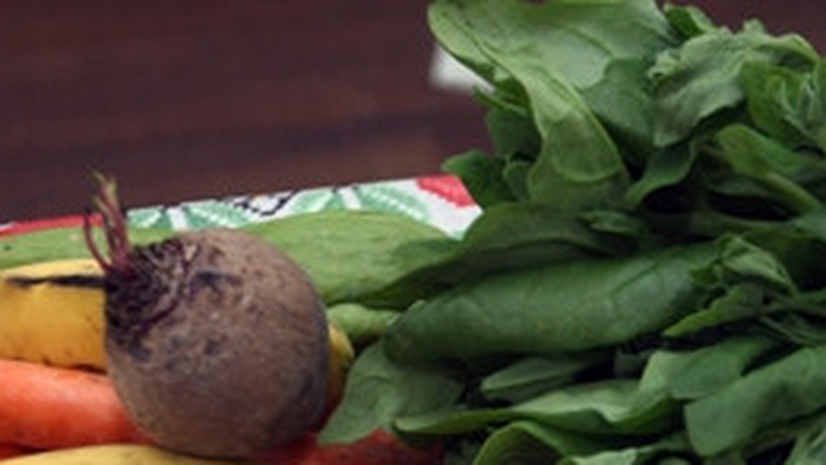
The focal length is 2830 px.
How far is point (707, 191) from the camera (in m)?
0.87
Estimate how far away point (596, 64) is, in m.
0.87
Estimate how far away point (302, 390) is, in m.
0.86
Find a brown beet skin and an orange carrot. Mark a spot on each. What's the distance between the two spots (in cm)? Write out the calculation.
Brown beet skin: at (216, 343), depth: about 83.9 cm
Orange carrot: at (7, 400), depth: about 87.8 cm
Gap in the image plane: about 7.1 cm
Depth gap = 87.8 - 83.9 = 3.9 cm
Straight-line distance = sqrt(gap in the image plane^2 + depth gap^2) = sqrt(7.1^2 + 3.9^2) = 8.1 cm
